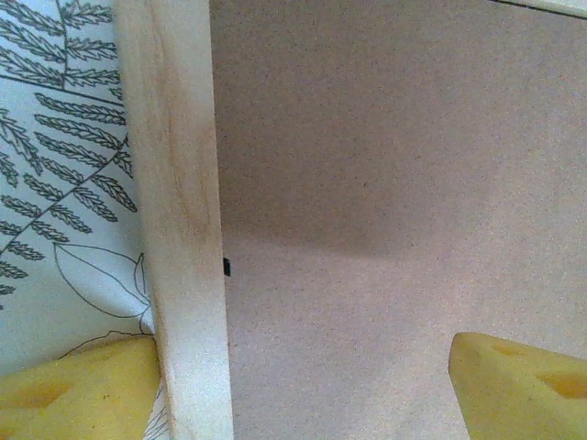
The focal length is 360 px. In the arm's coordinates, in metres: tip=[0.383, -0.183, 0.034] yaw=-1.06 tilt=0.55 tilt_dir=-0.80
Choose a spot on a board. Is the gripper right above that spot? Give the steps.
Board: pixel (163, 34)
Going straight down, the gripper lands at: (270, 315)
Offset right in the image ≈ -0.025 m
Offset up in the image ≈ 0.075 m
Image right, in the arm's axes = (cos(yaw), sin(yaw)) = (cos(-1.06), sin(-1.06)) = (0.489, -0.872)
Image up, in the arm's axes = (-sin(yaw), cos(yaw)) = (0.872, 0.489)
Move = offset right * image right + offset up * image up = -0.025 * (0.489, -0.872) + 0.075 * (0.872, 0.489) = (0.053, 0.058) m
Goal = tip + move = (0.383, -0.183) + (0.053, 0.058) = (0.436, -0.125) m
Length of the move = sqrt(0.053^2 + 0.058^2) = 0.079 m
Lined up (within 0.02 m)? 0.079 >= 0.02, so no
